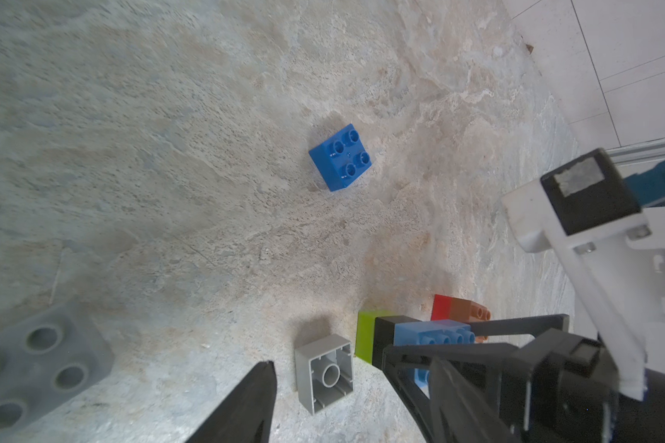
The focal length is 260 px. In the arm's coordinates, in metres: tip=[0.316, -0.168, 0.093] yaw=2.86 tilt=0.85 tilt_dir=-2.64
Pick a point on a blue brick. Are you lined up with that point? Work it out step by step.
Blue brick: at (340, 157)
Spot straight below the gripper: (272, 323)
Error right in the image ≈ 0.035 m
Error up in the image ≈ 0.098 m
Image right, in the arm's axes = (cos(yaw), sin(yaw)) = (cos(2.86), sin(2.86)) = (-0.961, 0.278)
Image up, in the arm's axes = (-sin(yaw), cos(yaw)) = (-0.278, -0.961)
Move = error right * image right + error up * image up = 0.035 * (-0.961, 0.278) + 0.098 * (-0.278, -0.961) = (-0.061, -0.084) m
New position = tip + move = (0.316, -0.168) + (-0.061, -0.084) = (0.255, -0.252) m
Length of the move = sqrt((-0.061)^2 + (-0.084)^2) = 0.104 m
Lined up (within 0.02 m)? 0.104 >= 0.02, so no
